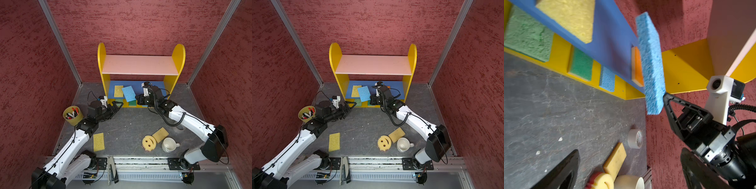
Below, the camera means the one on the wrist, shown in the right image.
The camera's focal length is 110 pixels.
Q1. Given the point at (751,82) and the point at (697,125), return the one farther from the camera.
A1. The point at (751,82)

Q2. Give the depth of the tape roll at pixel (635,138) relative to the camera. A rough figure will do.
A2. About 0.53 m

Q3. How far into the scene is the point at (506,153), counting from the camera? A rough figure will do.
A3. About 0.19 m

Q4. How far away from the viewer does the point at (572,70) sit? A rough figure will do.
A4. About 0.29 m

